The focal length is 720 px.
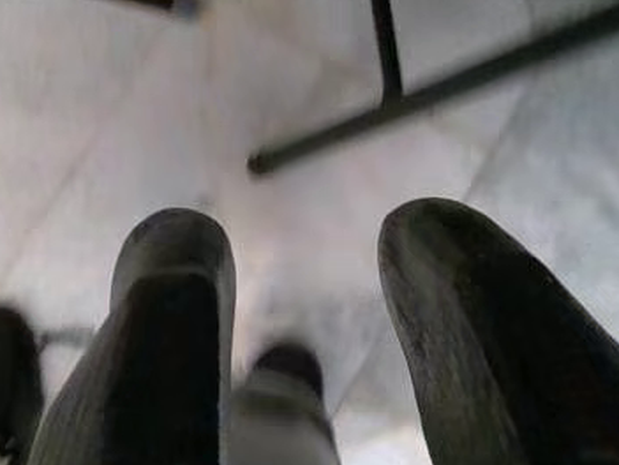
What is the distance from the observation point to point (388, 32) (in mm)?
491

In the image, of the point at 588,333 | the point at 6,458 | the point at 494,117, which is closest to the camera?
the point at 588,333

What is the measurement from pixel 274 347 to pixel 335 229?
4.63 inches

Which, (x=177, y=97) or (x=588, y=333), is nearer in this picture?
(x=588, y=333)

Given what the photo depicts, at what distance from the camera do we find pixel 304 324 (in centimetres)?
64.6

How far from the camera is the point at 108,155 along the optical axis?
0.642 m

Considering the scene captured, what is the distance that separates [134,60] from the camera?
648 mm

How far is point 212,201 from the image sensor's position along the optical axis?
2.114ft

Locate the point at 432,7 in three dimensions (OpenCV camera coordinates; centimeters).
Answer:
(11.0, -20.4, 66.3)

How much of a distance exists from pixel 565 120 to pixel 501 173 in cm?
7.4

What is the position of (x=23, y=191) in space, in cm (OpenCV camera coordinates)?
(-26.1, -3.7, 63.4)

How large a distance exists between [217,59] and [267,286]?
8.35 inches

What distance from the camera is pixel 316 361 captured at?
0.646 meters

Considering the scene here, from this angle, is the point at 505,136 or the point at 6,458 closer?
the point at 6,458

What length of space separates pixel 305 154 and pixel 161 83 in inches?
6.44

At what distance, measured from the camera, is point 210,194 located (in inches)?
25.40

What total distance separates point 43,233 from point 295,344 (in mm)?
247

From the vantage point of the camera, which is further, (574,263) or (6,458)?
(574,263)

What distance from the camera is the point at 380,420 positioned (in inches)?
25.49

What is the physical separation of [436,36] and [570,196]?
0.606 feet

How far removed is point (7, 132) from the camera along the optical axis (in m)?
0.637

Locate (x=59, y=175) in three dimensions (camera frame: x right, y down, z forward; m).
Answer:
(-0.229, -0.052, 0.637)

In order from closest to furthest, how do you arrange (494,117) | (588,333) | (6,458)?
(588,333) → (6,458) → (494,117)
